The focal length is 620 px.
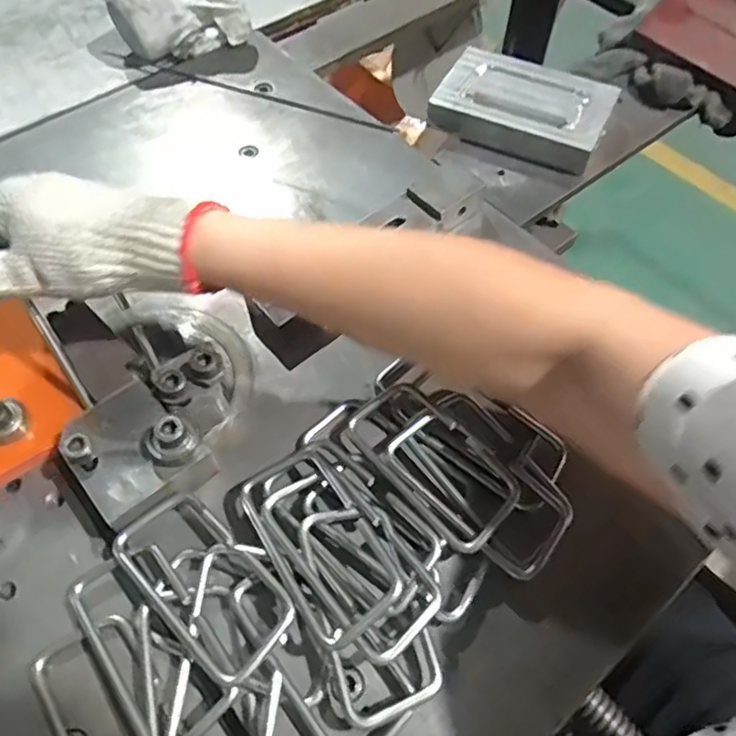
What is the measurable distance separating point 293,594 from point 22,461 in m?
0.190

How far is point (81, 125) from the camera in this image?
1.784ft

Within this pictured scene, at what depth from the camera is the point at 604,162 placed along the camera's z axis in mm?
511

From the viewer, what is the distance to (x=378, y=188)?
0.490m

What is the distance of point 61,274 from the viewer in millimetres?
330

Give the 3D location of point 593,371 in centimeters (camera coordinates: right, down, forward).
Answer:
(10.6, 0.2, 29.0)

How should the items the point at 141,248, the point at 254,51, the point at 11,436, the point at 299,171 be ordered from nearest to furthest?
the point at 141,248 < the point at 11,436 < the point at 299,171 < the point at 254,51

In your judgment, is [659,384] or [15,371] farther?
[15,371]

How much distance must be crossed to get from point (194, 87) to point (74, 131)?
11.6 cm

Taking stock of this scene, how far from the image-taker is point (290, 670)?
1.030 ft

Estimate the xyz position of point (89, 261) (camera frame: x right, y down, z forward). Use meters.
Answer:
(-0.147, -0.056, 0.326)

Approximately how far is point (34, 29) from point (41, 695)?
2.054 feet

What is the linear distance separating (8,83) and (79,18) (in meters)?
0.122

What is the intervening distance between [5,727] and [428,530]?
23.0 cm

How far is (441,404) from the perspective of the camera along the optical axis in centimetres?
37.0

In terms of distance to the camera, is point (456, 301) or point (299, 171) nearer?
point (456, 301)

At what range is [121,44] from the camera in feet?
2.026

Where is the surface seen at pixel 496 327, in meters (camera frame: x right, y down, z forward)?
(0.063, -0.020, 0.301)

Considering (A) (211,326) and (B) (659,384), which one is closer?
(B) (659,384)

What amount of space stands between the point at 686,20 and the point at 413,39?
0.319m

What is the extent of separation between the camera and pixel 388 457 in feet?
1.173

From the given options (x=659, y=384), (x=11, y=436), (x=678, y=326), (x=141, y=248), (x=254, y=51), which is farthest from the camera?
(x=254, y=51)

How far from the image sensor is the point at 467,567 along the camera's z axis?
33.7cm
